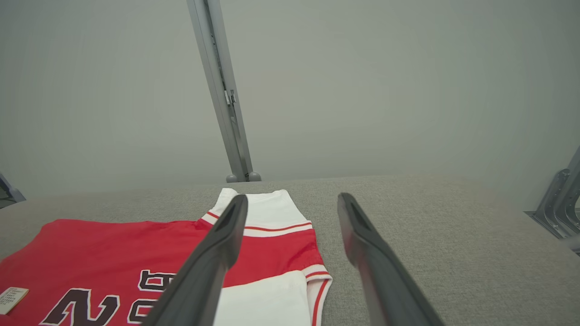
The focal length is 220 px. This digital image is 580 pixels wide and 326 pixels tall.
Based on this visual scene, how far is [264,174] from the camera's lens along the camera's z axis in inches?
30.16

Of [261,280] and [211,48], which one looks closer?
[261,280]

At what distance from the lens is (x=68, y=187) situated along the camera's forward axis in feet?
2.803

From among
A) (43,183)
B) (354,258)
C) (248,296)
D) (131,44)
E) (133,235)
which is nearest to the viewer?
(354,258)

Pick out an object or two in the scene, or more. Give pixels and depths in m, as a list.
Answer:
- jersey [113,248]: 0.295 m

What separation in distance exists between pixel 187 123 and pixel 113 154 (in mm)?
314

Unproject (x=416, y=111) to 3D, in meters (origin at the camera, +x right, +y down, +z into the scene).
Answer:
(0.346, -0.193, 0.607)

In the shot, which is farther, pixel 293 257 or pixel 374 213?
pixel 374 213

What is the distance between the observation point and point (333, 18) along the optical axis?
1.698 ft

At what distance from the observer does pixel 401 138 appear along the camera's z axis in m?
0.651

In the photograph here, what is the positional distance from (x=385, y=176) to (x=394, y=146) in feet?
0.919

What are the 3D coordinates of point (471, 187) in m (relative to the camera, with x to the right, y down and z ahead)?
(0.315, 0.009, 0.380)

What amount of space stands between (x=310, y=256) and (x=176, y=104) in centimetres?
62.0

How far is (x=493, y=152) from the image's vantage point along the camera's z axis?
64.1 cm

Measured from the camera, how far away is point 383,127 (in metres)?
0.640

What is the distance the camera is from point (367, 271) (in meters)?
0.074

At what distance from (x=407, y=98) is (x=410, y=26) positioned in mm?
168

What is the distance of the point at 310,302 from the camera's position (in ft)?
0.683
